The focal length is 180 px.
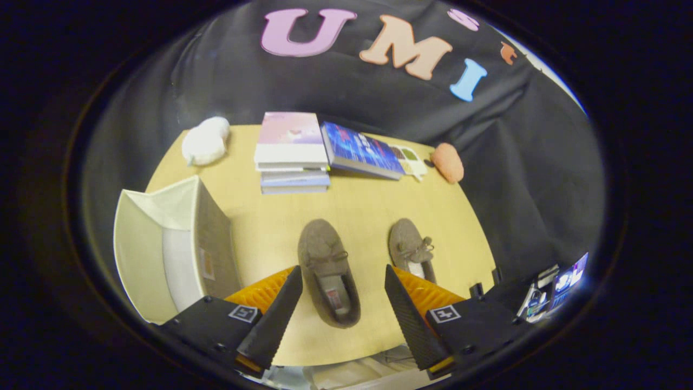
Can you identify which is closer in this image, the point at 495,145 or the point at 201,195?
the point at 201,195

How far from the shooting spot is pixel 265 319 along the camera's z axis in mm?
61

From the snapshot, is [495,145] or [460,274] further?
[495,145]

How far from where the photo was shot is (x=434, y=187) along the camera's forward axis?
62.2cm

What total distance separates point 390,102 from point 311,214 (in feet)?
2.162

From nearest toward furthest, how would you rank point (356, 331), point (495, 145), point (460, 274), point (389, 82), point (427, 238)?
point (356, 331), point (427, 238), point (460, 274), point (389, 82), point (495, 145)

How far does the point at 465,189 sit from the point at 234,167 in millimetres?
1284

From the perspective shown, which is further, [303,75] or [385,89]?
[385,89]

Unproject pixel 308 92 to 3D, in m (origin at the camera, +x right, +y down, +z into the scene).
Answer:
(-0.170, -0.508, 0.575)

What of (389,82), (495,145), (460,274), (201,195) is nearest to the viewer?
(201,195)

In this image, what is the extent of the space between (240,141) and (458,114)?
102.1 cm

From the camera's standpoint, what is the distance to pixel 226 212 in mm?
321

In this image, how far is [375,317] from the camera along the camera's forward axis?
0.906 feet

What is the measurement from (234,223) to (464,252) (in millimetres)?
641

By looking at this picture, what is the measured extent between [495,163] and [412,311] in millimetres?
1183

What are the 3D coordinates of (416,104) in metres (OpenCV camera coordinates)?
(0.305, -0.520, 0.672)

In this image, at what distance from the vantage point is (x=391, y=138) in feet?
2.428

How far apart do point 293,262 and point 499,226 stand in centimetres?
120.5

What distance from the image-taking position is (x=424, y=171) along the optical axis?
24.77 inches

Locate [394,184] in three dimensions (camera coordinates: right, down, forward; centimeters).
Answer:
(13.7, -6.3, 54.6)

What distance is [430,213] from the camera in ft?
1.698

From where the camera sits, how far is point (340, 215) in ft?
1.352

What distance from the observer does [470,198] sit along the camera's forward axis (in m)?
1.020
